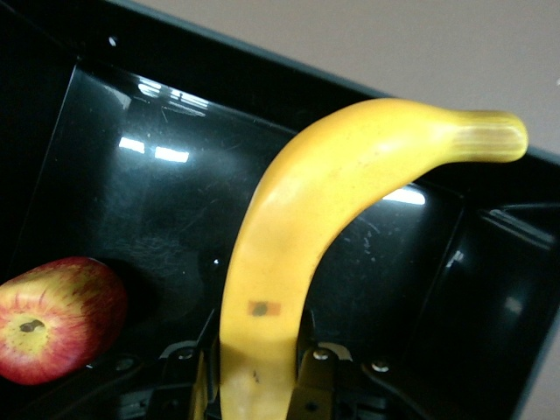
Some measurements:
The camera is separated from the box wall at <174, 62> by 192 millimeters.
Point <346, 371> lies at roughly 117 millimeters from the camera.
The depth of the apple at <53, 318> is 185 millimeters.
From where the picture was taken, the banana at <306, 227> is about 121 millimeters away.
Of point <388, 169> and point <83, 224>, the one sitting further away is point <83, 224>.
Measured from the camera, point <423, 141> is 116 millimeters away.
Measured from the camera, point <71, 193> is 248 millimeters away.
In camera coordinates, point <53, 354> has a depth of 186 millimeters.
